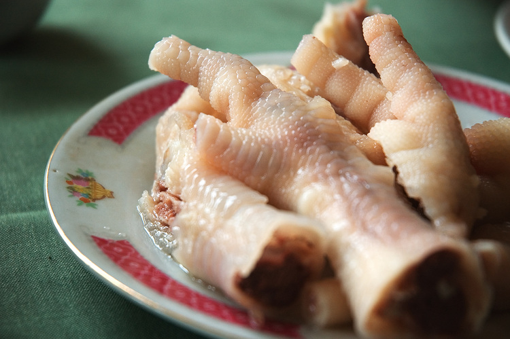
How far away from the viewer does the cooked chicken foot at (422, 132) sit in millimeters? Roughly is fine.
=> 221
